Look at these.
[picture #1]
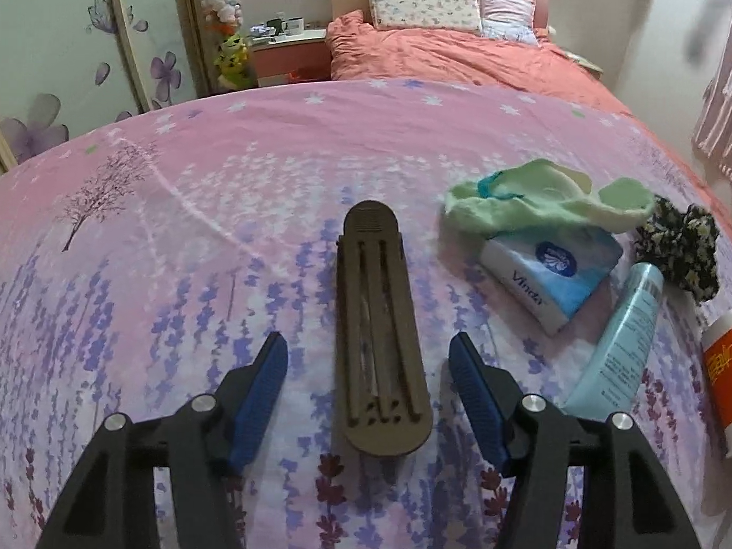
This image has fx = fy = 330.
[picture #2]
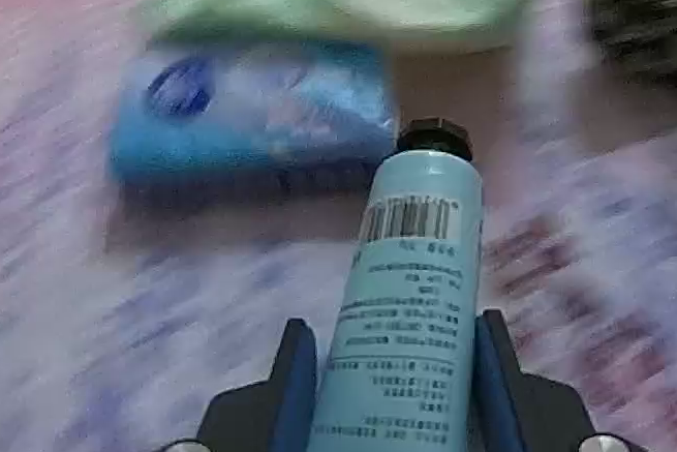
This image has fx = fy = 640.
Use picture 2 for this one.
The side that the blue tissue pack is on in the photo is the left.
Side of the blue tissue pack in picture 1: right.
